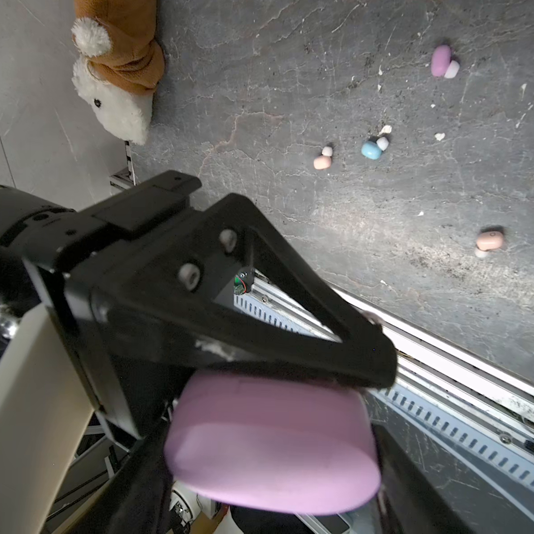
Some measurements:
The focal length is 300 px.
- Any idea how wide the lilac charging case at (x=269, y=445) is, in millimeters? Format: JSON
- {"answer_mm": 37}
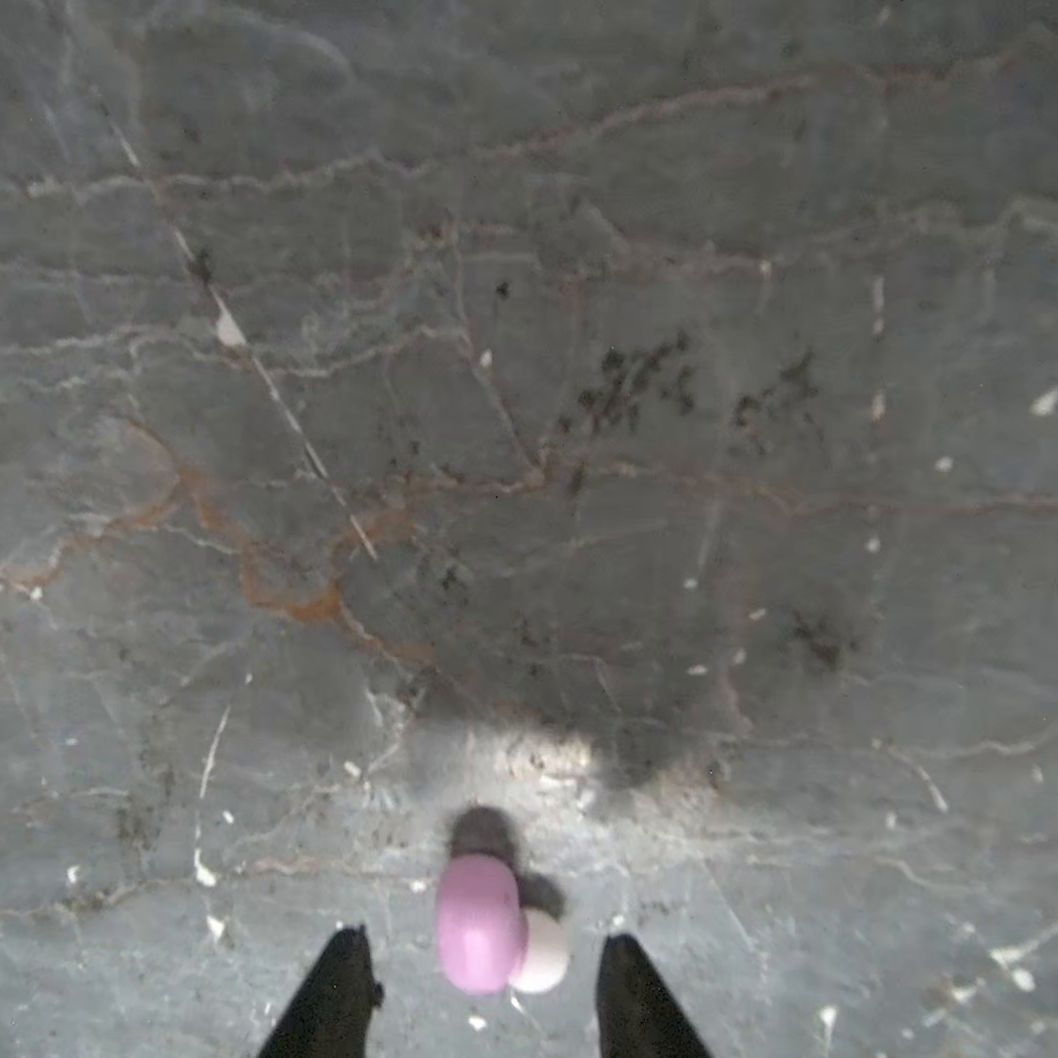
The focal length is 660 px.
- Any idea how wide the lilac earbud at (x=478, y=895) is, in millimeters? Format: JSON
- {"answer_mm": 15}
